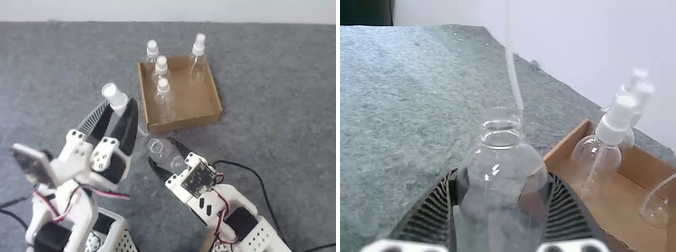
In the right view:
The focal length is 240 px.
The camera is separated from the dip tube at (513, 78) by 20in.
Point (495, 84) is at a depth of 18in.
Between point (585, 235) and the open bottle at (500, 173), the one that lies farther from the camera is the open bottle at (500, 173).
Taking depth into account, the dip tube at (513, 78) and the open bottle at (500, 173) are 17in apart.
